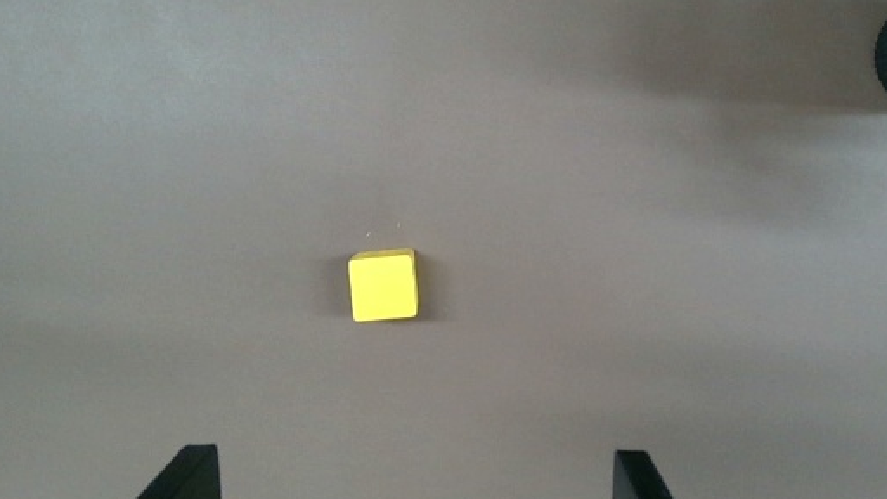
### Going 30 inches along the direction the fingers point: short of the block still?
nope

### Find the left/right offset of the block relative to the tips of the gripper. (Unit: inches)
left by 2.0 inches

